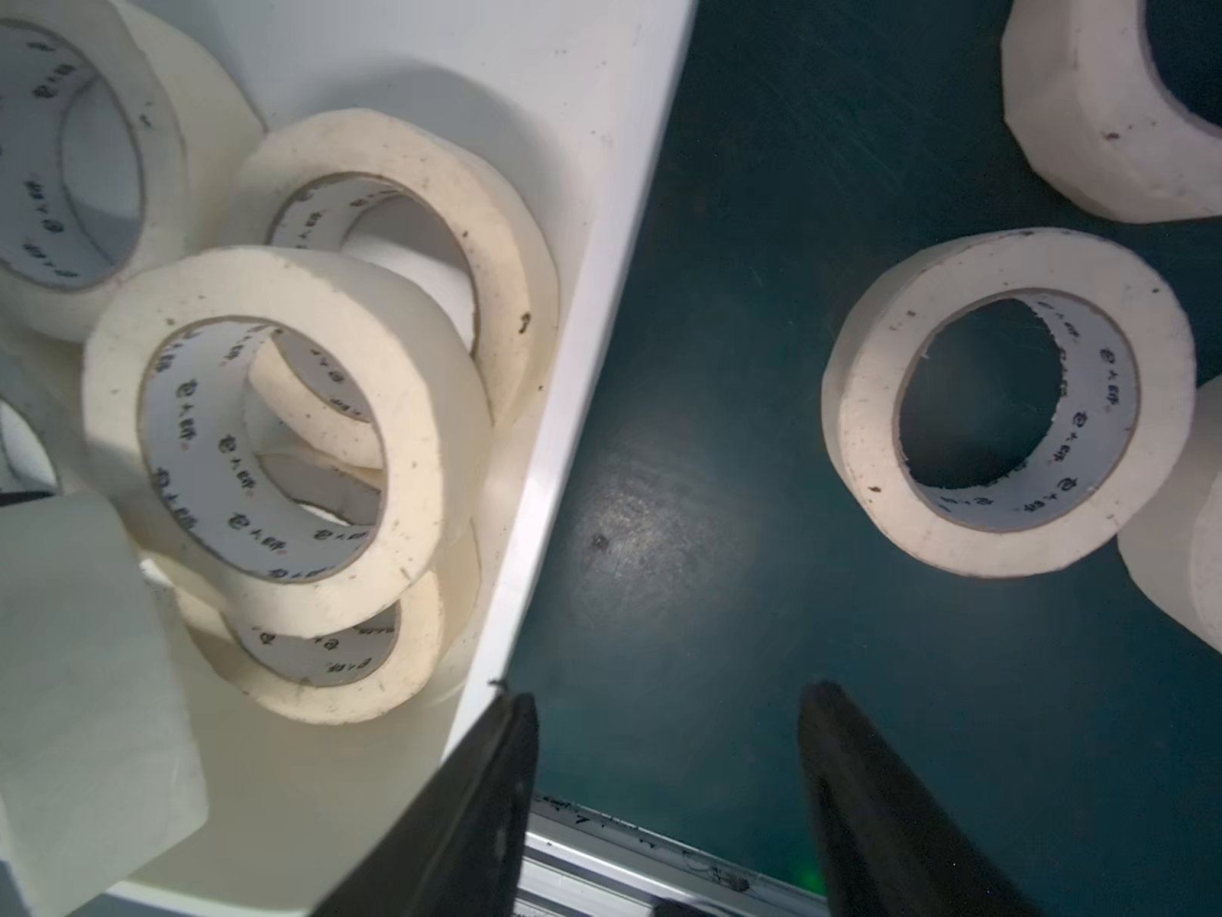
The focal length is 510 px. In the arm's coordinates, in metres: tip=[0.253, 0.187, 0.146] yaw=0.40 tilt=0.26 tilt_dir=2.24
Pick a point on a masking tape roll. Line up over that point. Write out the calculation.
Masking tape roll: pixel (302, 575)
Going straight down, the gripper lands at: (678, 497)
Gap right in the picture ~ -0.124 m
Gap up in the picture ~ -0.006 m
Picture right, in the arm's axes = (cos(yaw), sin(yaw)) = (cos(0.40), sin(0.40)) = (0.921, 0.389)
Picture up, in the arm's axes = (-sin(yaw), cos(yaw)) = (-0.389, 0.921)
Move = gap right * picture right + gap up * picture up = -0.124 * (0.921, 0.389) + (-0.006) * (-0.389, 0.921) = (-0.112, -0.054) m
Goal = tip + move = (0.253, 0.187) + (-0.112, -0.054) = (0.141, 0.133) m
Length of the move = sqrt((-0.112)**2 + (-0.054)**2) = 0.124 m
Already lined up (within 0.02 m)? 0.124 >= 0.02, so no
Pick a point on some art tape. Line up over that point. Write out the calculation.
Art tape: pixel (1112, 141)
Going straight down, the gripper lands at: (678, 497)
Gap right in the picture ~ 0.133 m
Gap up in the picture ~ 0.123 m
Picture right, in the arm's axes = (cos(yaw), sin(yaw)) = (cos(0.40), sin(0.40)) = (0.921, 0.389)
Picture up, in the arm's axes = (-sin(yaw), cos(yaw)) = (-0.389, 0.921)
Move = gap right * picture right + gap up * picture up = 0.133 * (0.921, 0.389) + 0.123 * (-0.389, 0.921) = (0.075, 0.165) m
Goal = tip + move = (0.253, 0.187) + (0.075, 0.165) = (0.328, 0.352) m
Length of the move = sqrt(0.075**2 + 0.165**2) = 0.181 m
Already lined up (within 0.02 m)? 0.181 >= 0.02, so no
